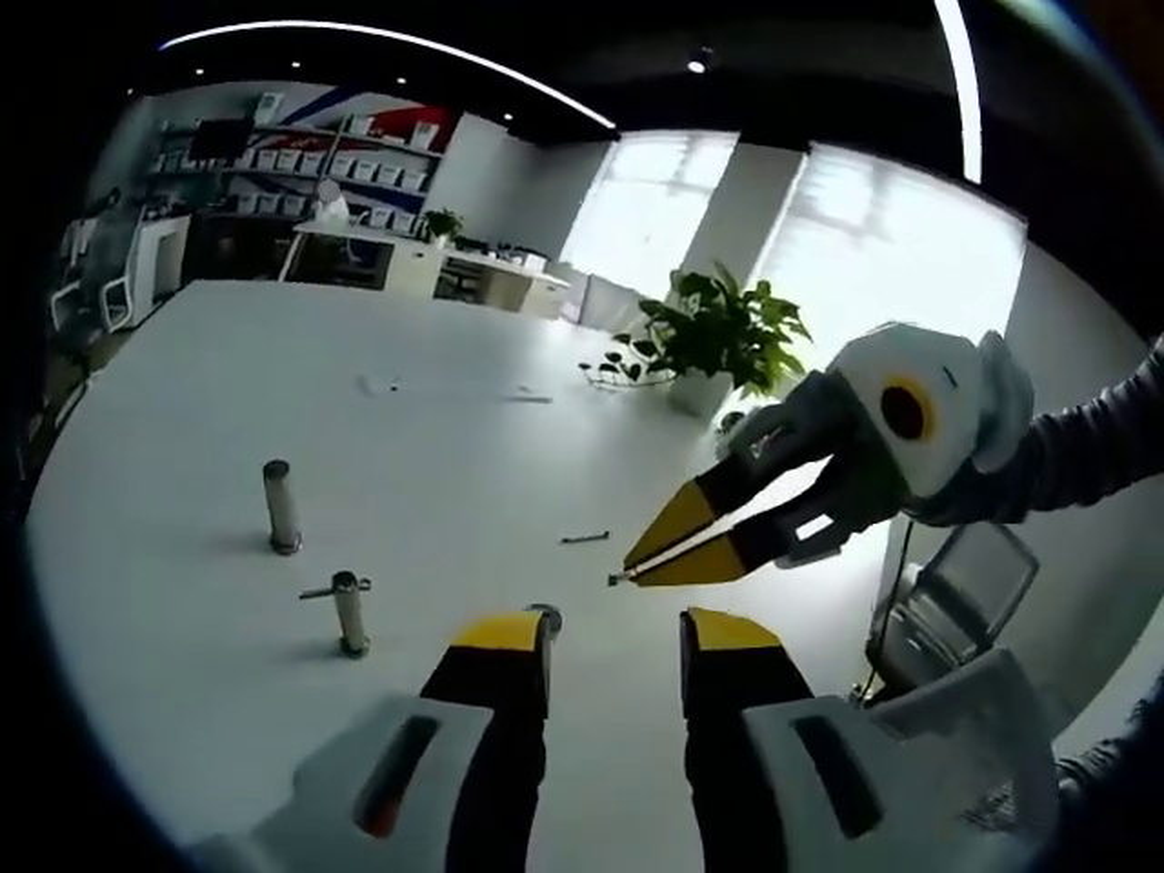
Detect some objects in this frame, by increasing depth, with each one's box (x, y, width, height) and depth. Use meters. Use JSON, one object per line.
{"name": "metal cylinder", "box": [333, 571, 36, 87], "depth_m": 0.140}
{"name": "green potted plant", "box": [580, 264, 231, 154], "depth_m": 0.793}
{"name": "gray chair", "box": [578, 275, 69, 58], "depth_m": 1.775}
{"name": "white desk", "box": [278, 220, 291, 100], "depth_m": 2.386}
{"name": "green potted plant", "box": [420, 209, 44, 38], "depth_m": 2.647}

